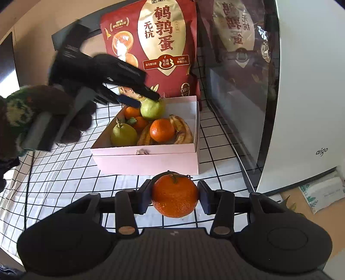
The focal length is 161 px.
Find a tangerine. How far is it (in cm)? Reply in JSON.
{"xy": [175, 195], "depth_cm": 11.8}
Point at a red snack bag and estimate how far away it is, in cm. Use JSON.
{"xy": [160, 50], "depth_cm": 34.6}
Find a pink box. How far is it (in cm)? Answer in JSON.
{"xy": [146, 164], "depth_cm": 27.5}
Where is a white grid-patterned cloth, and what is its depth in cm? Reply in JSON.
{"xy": [65, 172], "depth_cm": 34.1}
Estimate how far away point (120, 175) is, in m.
0.306
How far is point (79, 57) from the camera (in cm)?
15.4
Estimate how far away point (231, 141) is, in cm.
29.2
